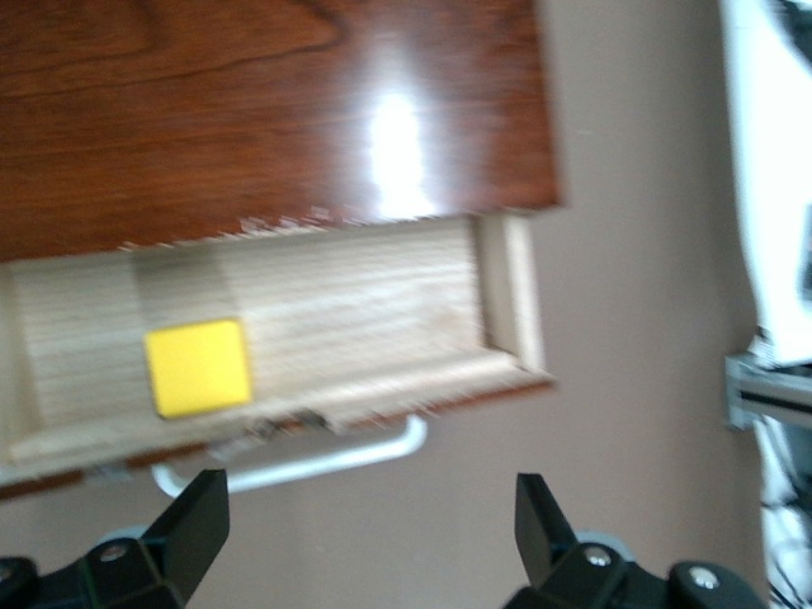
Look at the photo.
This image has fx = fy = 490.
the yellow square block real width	5.6 centimeters
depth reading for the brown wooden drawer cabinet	25.6 centimeters
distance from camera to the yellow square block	30.0 centimeters
